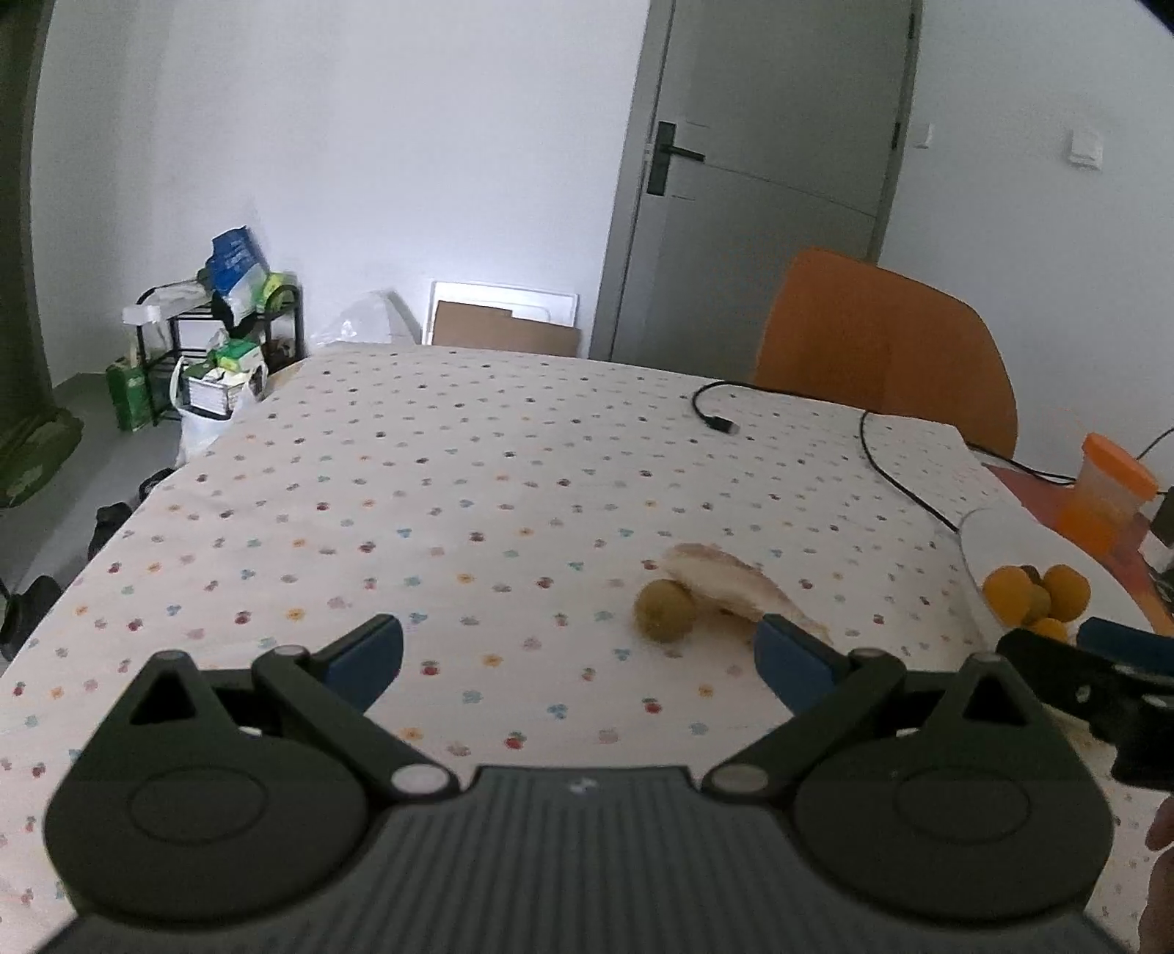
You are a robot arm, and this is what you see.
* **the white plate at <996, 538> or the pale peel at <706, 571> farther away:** white plate
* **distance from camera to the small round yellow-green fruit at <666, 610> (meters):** 0.230
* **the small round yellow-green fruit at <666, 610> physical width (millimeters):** 27
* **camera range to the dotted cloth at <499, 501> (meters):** 0.308
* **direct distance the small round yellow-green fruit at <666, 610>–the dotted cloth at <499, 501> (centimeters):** 12.3
